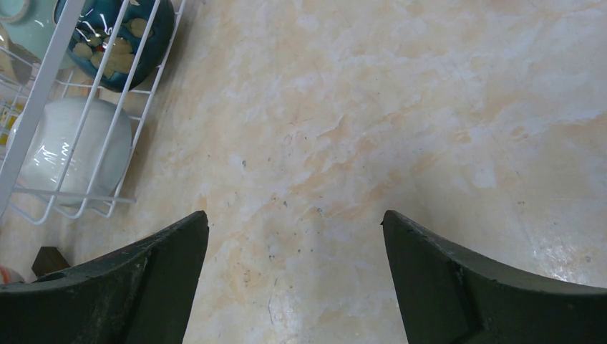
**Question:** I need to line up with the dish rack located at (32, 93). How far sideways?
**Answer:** 19.2 centimeters to the left

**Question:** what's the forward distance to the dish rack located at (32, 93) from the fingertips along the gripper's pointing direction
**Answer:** 10.7 centimeters

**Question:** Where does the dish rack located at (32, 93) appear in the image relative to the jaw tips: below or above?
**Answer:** above

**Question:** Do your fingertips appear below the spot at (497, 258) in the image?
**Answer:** no

